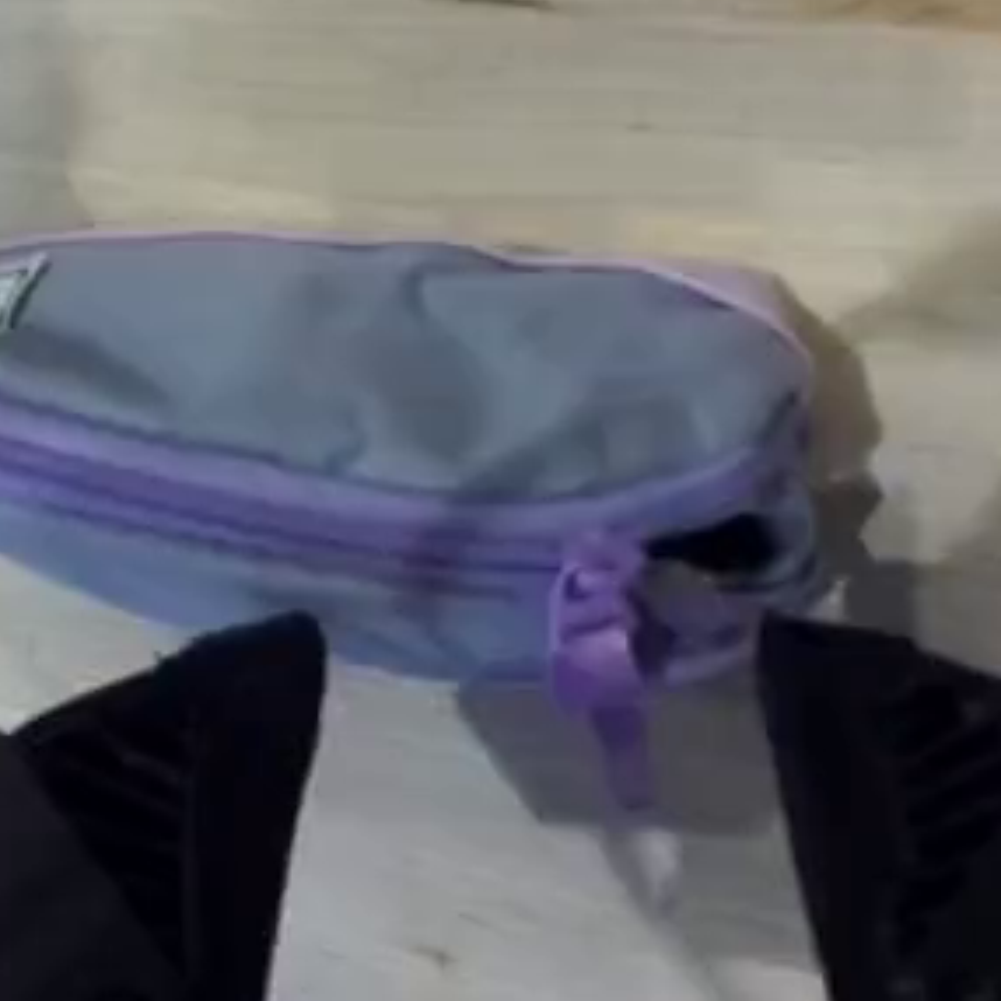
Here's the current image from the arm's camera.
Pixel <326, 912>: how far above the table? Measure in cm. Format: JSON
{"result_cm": 0.0}
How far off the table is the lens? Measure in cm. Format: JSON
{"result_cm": 26.2}
